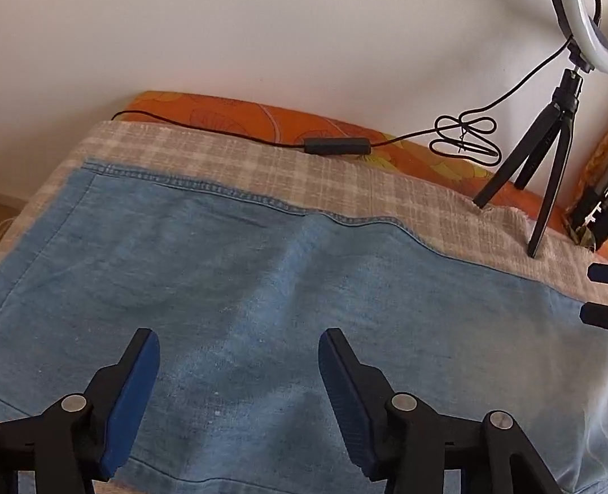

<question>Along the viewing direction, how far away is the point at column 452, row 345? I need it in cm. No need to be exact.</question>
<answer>24 centimeters.</answer>
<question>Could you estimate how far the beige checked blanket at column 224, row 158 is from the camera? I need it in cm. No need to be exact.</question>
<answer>31 centimeters.</answer>
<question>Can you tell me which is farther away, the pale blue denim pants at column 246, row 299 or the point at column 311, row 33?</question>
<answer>The point at column 311, row 33.</answer>
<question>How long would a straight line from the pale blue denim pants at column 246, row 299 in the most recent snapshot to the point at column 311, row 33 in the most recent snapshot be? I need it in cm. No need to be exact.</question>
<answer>30 centimeters.</answer>
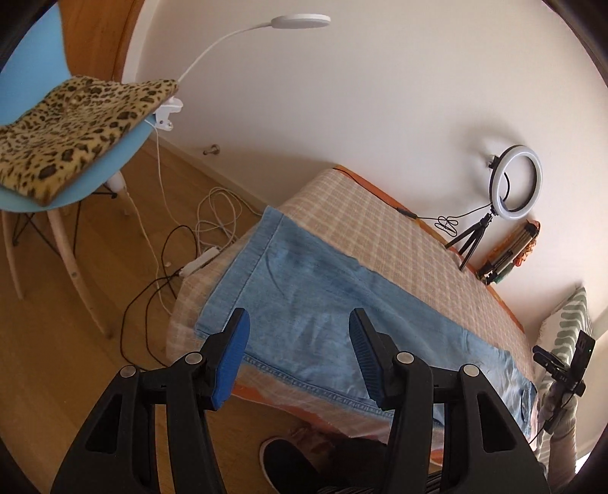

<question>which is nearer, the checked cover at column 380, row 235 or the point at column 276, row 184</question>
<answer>The checked cover at column 380, row 235.</answer>
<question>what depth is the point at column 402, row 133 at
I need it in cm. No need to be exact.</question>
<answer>60 centimeters.</answer>
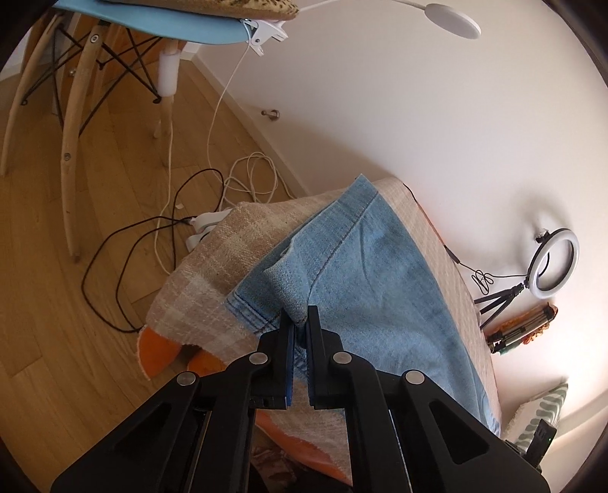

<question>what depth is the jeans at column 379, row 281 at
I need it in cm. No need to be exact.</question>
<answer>20 centimeters.</answer>
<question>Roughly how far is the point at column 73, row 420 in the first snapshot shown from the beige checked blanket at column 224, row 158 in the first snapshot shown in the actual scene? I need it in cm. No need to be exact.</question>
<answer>29 centimeters.</answer>
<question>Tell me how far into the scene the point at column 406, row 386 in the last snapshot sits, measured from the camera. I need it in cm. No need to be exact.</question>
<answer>6 centimeters.</answer>
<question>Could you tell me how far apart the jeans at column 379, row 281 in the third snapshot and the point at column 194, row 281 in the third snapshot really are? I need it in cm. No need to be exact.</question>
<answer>15 centimeters.</answer>
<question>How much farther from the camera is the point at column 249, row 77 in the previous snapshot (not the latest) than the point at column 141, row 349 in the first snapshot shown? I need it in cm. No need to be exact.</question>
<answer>57 centimeters.</answer>
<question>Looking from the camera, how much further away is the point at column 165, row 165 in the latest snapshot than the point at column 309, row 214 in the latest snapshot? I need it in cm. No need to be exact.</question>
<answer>32 centimeters.</answer>
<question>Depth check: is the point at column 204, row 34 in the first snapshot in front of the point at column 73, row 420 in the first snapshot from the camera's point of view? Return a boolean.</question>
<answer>False</answer>
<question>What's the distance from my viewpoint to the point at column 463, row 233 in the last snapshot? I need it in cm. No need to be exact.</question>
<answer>60 centimeters.</answer>
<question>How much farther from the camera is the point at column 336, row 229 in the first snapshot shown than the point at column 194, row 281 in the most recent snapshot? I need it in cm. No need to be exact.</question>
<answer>12 centimeters.</answer>
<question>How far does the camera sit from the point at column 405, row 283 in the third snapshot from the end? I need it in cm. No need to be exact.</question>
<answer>25 centimeters.</answer>
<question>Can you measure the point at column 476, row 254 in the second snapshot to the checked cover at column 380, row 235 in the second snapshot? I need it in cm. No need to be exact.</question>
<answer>51 centimeters.</answer>
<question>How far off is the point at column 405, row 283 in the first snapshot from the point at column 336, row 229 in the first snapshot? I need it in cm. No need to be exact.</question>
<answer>7 centimeters.</answer>
